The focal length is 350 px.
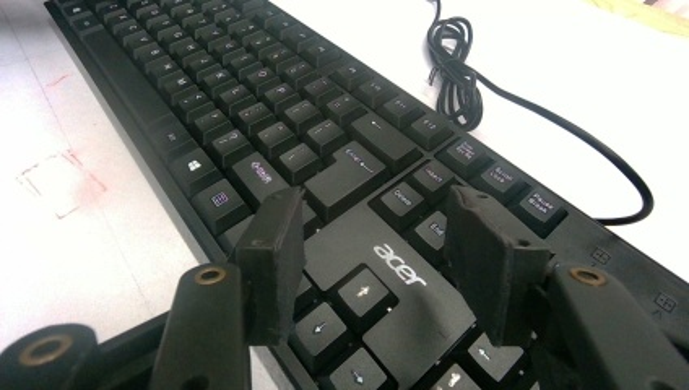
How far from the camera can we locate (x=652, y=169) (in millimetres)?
190

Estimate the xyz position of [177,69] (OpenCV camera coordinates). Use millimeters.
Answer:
(-94, -71, 200)

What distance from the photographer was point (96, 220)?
0.531 feet

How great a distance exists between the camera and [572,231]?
138mm

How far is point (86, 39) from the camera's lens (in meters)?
0.222

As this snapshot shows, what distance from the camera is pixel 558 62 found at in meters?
0.250

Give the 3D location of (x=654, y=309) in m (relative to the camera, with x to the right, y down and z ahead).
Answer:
(0.104, 0.039, 0.118)

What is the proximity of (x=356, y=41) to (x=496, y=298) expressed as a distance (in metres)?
0.228

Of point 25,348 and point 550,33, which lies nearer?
point 25,348

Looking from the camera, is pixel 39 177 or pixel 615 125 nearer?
pixel 39 177

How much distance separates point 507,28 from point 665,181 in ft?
0.522

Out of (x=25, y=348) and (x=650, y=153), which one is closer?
(x=25, y=348)

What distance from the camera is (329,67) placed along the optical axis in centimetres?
20.3

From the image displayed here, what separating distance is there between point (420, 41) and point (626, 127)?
0.472 ft

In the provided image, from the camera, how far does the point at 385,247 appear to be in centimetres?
13.6

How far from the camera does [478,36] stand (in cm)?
26.8

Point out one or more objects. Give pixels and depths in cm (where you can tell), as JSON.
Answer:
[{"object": "coiled cable", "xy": [454, 73]}, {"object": "arrow keys", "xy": [358, 293], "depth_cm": 12.2}]

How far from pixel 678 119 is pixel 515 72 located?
0.099 m
